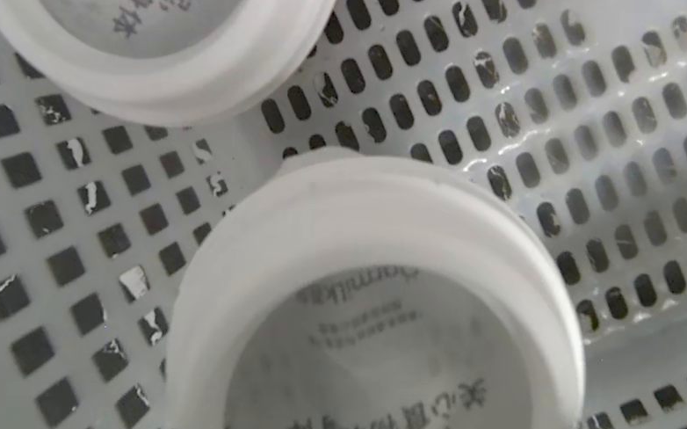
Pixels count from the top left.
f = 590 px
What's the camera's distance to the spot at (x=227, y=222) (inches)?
Close to 3.7 inches.
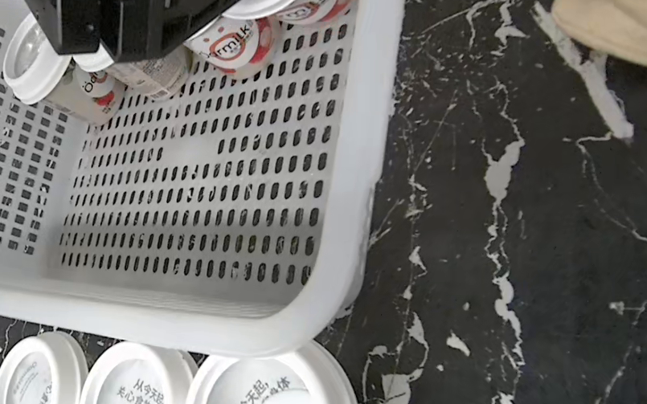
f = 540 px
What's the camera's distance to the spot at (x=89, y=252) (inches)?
Close to 15.4 inches.
